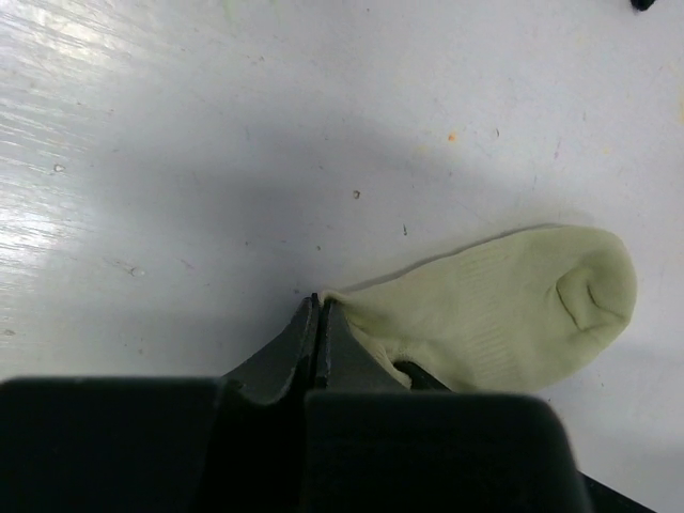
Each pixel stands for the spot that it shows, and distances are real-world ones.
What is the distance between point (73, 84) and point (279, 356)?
0.283ft

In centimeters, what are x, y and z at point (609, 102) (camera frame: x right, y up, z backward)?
(12.0, 7.0, -18.4)

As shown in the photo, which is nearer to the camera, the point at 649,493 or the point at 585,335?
the point at 585,335

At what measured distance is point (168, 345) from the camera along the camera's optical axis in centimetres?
13.6

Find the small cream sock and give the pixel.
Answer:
[514,311]

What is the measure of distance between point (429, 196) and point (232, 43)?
86mm

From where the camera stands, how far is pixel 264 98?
0.125m

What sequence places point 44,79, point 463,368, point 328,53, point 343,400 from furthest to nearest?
1. point 463,368
2. point 328,53
3. point 44,79
4. point 343,400

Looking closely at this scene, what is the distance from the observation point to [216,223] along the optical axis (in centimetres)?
13.0

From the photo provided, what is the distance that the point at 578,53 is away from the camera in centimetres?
16.9

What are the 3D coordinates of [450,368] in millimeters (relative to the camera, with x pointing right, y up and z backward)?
(49, -49, -187)

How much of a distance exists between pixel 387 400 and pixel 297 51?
0.118m

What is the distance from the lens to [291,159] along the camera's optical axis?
13.4 centimetres

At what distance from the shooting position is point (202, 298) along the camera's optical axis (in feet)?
0.445

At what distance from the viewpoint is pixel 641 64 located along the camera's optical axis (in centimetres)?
18.5

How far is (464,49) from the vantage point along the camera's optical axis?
0.147 metres

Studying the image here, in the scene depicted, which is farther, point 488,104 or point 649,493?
point 649,493

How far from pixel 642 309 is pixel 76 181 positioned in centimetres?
29.1
